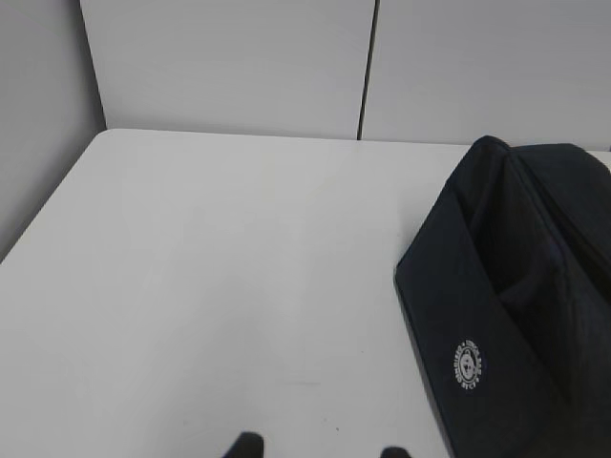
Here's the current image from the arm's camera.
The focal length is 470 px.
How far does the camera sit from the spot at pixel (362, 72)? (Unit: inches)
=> 27 inches.
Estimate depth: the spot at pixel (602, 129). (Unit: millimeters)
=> 747 millimeters.
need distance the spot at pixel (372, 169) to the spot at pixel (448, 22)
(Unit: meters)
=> 0.22 meters.
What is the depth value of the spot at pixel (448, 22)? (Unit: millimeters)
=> 642 millimeters.
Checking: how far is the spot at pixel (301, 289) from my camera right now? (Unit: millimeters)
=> 496 millimeters.
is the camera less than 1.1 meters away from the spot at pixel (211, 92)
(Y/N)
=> Y.
